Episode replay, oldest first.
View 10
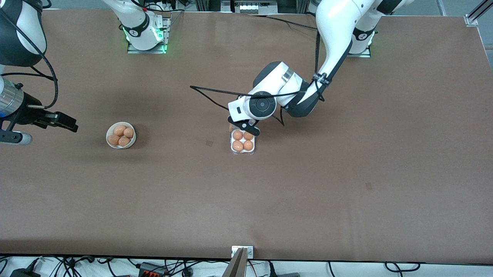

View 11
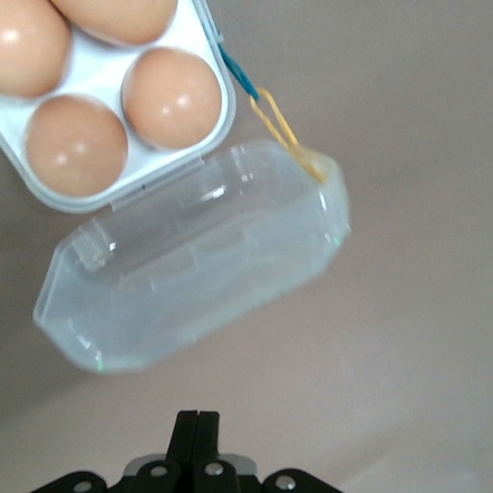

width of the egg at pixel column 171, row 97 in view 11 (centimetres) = 4.1
